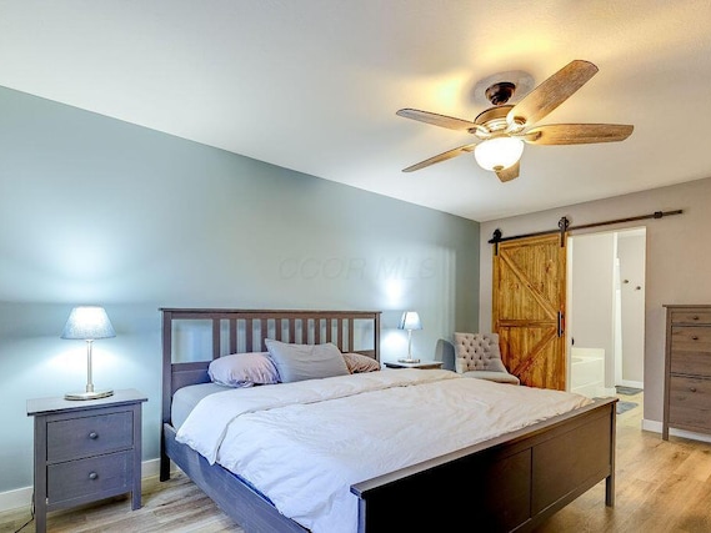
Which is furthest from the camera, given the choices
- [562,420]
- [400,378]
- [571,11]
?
[400,378]

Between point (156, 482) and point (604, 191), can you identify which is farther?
point (604, 191)

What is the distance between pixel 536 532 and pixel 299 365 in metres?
1.84

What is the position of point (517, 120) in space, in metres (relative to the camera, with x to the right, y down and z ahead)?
(0.86, -0.78, 2.22)

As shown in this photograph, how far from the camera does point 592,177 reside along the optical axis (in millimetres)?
4055

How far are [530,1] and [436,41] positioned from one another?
44cm

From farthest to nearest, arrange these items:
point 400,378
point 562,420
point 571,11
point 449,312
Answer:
point 449,312
point 400,378
point 562,420
point 571,11

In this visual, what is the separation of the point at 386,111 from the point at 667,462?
11.9 feet

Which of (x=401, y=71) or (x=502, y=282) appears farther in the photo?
(x=502, y=282)

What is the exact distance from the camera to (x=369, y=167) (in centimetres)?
390

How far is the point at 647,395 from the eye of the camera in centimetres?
434

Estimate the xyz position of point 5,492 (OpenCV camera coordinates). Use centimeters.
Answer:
(-212, 137, 253)

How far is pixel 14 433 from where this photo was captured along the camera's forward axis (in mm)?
2583

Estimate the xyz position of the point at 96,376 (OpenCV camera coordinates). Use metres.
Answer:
(-1.77, 0.75, 2.86)

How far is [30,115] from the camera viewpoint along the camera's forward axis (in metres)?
2.70

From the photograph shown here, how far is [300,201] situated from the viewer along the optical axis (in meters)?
4.07

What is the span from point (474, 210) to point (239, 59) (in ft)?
12.8

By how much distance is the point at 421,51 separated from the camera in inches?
83.5

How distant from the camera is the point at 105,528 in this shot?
2346 millimetres

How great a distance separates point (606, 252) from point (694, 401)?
2943mm

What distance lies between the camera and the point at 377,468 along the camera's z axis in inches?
62.4

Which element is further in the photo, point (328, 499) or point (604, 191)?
point (604, 191)

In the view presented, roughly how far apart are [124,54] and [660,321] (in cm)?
514
